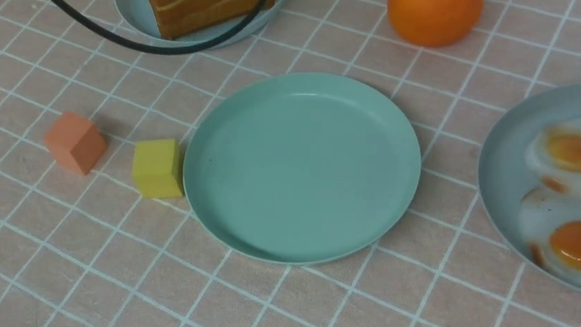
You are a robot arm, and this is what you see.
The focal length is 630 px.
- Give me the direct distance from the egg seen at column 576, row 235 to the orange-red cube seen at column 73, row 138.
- 39.1cm
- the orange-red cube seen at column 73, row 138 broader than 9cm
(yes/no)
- No
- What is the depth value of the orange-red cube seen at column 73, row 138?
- 54.0cm
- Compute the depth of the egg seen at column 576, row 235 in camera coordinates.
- 44.4cm
